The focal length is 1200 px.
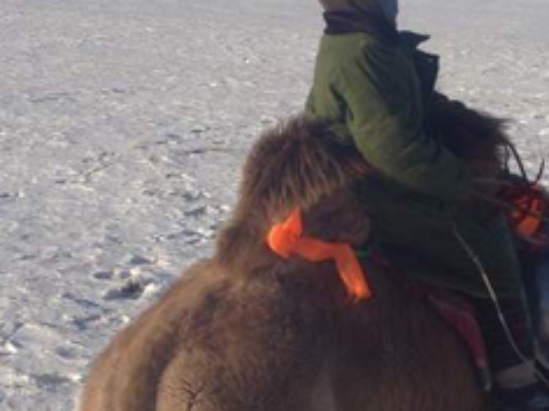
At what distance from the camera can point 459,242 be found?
4291 millimetres

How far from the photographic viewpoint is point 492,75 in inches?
547

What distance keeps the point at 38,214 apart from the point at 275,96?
4692 mm

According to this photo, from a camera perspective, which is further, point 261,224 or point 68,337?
point 68,337

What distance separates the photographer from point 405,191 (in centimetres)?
428

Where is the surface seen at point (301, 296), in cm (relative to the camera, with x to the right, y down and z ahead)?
(9, 30, 402)

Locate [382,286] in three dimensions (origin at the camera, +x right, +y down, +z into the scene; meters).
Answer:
(0.38, 0.29, 4.23)

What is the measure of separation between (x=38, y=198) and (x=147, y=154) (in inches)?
57.8

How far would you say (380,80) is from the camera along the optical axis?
4.13 meters

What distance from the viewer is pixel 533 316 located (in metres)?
4.46

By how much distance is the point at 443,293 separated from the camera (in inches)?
173

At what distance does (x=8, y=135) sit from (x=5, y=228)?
9.33 ft

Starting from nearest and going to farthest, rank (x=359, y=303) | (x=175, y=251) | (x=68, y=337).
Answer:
(x=359, y=303) → (x=68, y=337) → (x=175, y=251)

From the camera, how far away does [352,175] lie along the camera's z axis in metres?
4.16

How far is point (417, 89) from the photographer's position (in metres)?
4.27

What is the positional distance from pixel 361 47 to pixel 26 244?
3.96 m

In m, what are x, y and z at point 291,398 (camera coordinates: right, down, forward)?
(0.06, 0.60, 3.81)

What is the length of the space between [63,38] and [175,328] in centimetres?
1321

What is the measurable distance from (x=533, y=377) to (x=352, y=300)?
2.84 feet

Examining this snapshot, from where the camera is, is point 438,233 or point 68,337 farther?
point 68,337

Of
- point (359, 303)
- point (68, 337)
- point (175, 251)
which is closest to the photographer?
point (359, 303)

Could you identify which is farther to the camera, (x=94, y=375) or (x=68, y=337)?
(x=68, y=337)

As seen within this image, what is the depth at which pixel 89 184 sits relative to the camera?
902 centimetres
